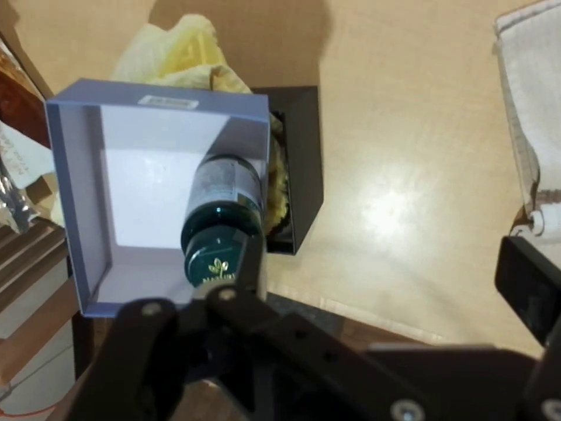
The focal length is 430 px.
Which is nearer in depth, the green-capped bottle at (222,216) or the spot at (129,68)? green-capped bottle at (222,216)
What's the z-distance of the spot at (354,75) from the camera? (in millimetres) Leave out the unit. 389
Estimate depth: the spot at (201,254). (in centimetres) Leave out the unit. 23.0
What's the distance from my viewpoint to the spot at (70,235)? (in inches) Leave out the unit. 11.3
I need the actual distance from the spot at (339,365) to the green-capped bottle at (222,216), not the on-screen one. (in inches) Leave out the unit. 6.7
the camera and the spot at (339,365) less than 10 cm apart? Yep
